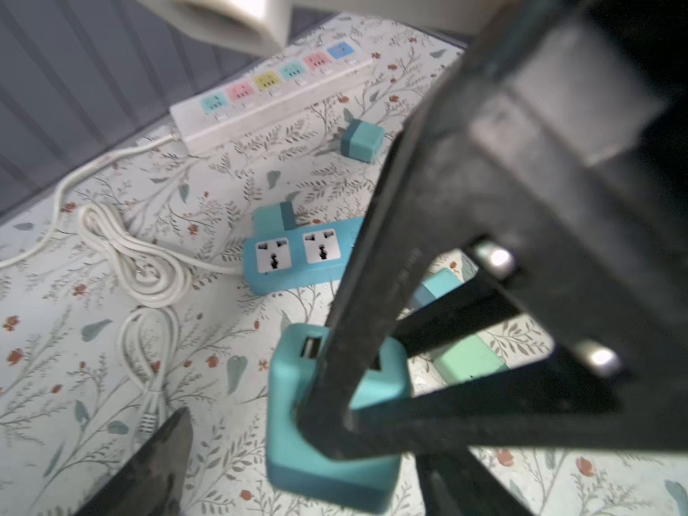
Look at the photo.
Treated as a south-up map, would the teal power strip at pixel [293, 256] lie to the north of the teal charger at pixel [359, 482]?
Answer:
no
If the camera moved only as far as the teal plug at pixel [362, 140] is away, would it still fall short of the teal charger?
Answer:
no
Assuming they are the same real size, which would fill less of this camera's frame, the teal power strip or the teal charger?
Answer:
the teal power strip
